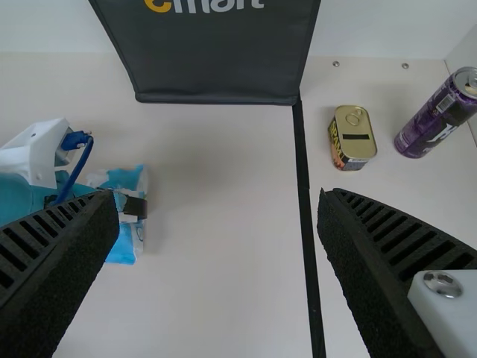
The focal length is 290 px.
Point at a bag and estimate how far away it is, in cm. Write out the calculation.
Location: (188, 51)
Opposite edges: (118, 52), (307, 52)
Span in pixels = 307 − 118 = 189 px
True span ≈ 29.3 cm
Distance = focal length × true span ÷ span in pixels = 290 × 29.3 ÷ 189 = 45.0 cm
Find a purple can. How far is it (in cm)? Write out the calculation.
Location: (451, 106)
Opposite edges: (428, 101), (456, 127)
Span in pixels = √((456 − 428)² + (127 − 101)²) = 38 px
True span ≈ 5.2 cm
Distance = focal length × true span ÷ span in pixels = 290 × 5.2 ÷ 38 = 39.7 cm
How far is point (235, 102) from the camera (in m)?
0.540
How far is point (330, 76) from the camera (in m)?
0.580
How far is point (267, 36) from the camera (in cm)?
42.1
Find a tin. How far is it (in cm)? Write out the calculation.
Location: (352, 137)
Opposite edges: (347, 105), (356, 170)
Span in pixels = √((356 − 347)² + (170 − 105)²) = 66 px
True span ≈ 10.9 cm
Distance = focal length × true span ÷ span in pixels = 290 × 10.9 ÷ 66 = 47.9 cm
